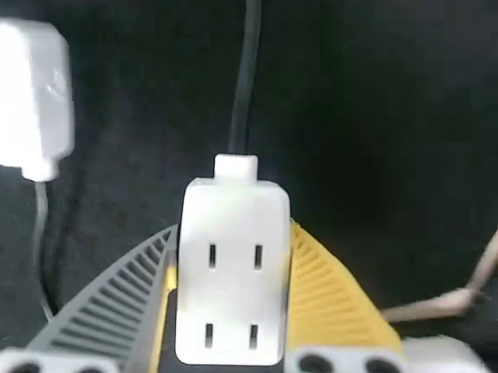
Question: Planning a pinch grasp: is the socket seen at x=232, y=312 narrower than the 15 millimetres finger gap? True or false?
Answer: false

Question: Can you tell how far the socket seen at x=232, y=312 is from the camera in millimeters?
Answer: 115

Question: what length is the socket seen at x=232, y=312
(Unit: millimeters)
Answer: 63

